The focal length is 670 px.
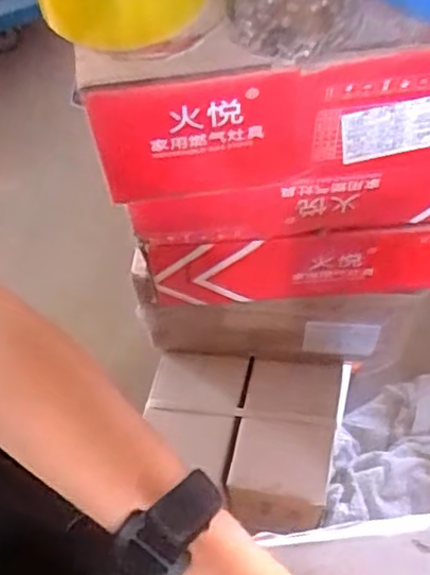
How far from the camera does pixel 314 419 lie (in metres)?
0.965

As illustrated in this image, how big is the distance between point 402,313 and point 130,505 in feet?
2.115

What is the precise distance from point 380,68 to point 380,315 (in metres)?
0.452

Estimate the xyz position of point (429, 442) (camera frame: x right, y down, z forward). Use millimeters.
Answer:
(410, 296, 1269)

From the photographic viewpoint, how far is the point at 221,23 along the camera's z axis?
0.477 meters

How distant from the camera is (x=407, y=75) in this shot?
48.7 centimetres

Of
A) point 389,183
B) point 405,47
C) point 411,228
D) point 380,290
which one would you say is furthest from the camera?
point 380,290

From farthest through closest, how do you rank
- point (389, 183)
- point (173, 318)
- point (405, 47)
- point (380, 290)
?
point (173, 318), point (380, 290), point (389, 183), point (405, 47)

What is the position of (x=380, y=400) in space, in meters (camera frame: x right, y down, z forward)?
(0.339, 0.230, 1.361)

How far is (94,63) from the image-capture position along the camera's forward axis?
0.479 meters

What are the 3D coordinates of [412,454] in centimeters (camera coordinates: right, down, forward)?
(37.7, 31.8, 126.8)

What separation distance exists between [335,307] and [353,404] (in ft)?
1.928

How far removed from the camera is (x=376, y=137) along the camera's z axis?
541mm

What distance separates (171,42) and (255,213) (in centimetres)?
23.2

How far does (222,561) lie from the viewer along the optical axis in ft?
1.049

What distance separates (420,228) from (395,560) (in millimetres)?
388

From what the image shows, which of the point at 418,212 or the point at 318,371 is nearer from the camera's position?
the point at 418,212

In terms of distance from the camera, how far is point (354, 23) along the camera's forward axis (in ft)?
1.517

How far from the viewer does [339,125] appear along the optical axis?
52.5 centimetres

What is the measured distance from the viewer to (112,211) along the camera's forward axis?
95.07 inches

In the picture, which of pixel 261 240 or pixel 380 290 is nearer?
pixel 261 240

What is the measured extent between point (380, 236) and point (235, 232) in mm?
158

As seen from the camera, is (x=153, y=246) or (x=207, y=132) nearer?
(x=207, y=132)
